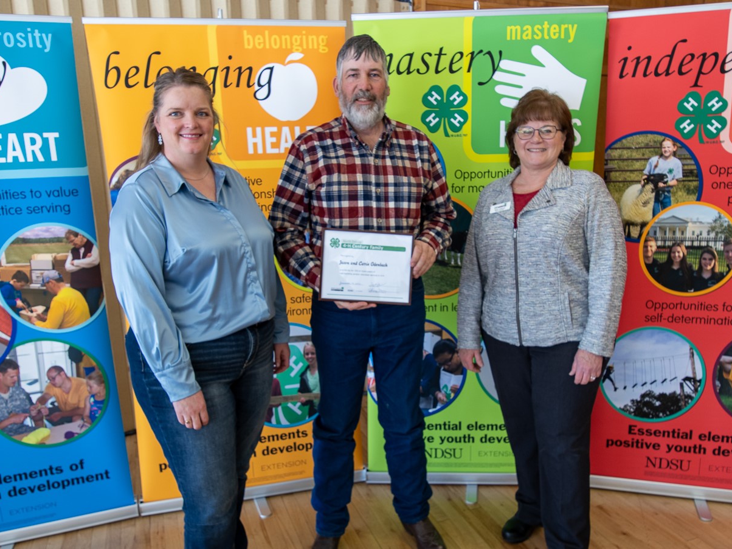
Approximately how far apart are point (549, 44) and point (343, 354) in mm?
1589

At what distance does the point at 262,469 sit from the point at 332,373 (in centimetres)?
98

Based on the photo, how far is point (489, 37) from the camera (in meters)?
2.41

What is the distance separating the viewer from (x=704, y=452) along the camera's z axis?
102 inches

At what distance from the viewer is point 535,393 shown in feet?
6.56

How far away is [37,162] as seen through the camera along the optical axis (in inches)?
91.5

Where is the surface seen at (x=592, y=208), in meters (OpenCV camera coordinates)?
(0.76, -0.22, 1.87)

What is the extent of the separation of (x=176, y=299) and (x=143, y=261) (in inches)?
5.9

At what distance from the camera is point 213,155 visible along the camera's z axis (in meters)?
2.47

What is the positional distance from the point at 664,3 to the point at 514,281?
3.07 meters

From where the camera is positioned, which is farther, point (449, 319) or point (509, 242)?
point (449, 319)

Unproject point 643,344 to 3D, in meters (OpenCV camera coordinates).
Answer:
(1.30, 0.33, 2.58)

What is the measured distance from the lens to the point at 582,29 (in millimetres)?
2357

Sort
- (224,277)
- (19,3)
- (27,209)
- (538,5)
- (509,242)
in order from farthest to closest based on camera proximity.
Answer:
(538,5) > (19,3) > (27,209) > (509,242) > (224,277)

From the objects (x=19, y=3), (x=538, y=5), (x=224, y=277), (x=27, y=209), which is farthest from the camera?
(x=538, y=5)

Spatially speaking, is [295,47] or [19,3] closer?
[295,47]

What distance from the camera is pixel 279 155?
8.32ft

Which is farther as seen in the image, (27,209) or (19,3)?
(19,3)

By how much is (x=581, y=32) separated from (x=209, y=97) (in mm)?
1639

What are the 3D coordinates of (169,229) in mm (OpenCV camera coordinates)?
(-517, -118, 1477)

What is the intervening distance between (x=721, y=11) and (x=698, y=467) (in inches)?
80.0

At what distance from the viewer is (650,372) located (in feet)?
8.51

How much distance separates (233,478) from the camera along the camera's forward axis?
5.42 feet
